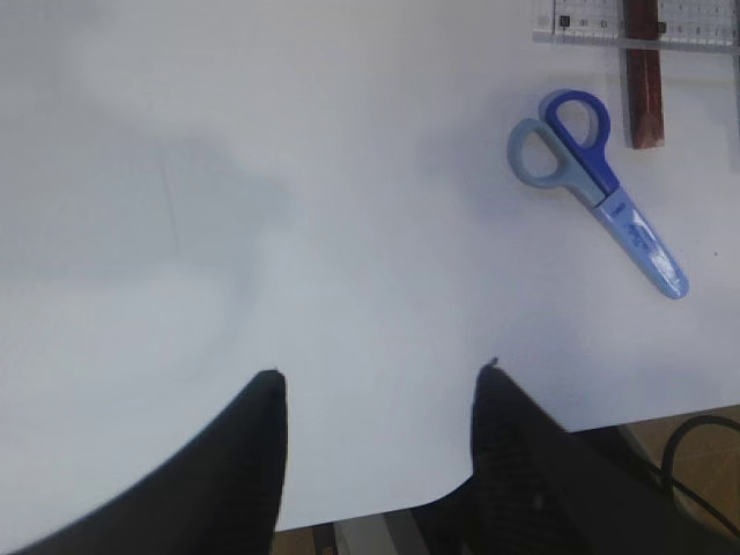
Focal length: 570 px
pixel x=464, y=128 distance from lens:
28.4 centimetres.
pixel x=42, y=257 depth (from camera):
26.0 centimetres.
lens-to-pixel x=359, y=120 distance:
27.7 centimetres.
